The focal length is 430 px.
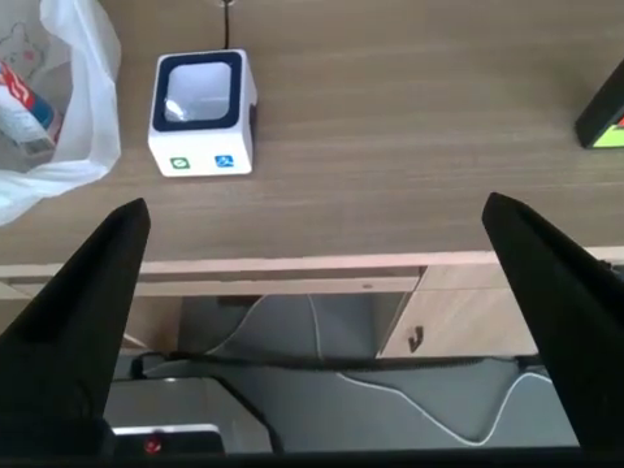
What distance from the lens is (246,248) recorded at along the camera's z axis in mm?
400

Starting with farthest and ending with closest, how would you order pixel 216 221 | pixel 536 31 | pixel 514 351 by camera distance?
pixel 514 351 → pixel 536 31 → pixel 216 221

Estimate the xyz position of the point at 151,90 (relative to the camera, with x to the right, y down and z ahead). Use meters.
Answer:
(-0.195, -0.174, 0.502)

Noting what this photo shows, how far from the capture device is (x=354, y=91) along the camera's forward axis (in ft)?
1.590

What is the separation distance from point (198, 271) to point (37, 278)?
23.1 cm

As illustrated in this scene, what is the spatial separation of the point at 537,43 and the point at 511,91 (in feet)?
0.276

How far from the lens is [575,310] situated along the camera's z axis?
0.088 m

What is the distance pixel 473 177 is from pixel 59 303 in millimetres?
408

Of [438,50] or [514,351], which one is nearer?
[438,50]

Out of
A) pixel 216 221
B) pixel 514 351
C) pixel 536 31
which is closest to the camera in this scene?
pixel 216 221

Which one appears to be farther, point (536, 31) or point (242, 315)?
point (242, 315)

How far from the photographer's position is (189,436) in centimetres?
80.3

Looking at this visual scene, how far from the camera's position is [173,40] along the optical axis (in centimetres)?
54.3

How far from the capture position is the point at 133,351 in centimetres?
100.3

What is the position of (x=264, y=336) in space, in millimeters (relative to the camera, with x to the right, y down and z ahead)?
(-122, 258, 1074)

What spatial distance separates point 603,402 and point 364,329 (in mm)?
1022

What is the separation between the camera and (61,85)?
49.7 cm

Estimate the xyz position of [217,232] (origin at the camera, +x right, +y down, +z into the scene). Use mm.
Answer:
(-92, -2, 409)

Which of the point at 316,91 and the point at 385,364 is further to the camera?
the point at 385,364

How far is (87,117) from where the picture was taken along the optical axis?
42.9cm

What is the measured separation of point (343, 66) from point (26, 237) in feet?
1.292

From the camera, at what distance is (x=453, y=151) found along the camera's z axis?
1.447ft
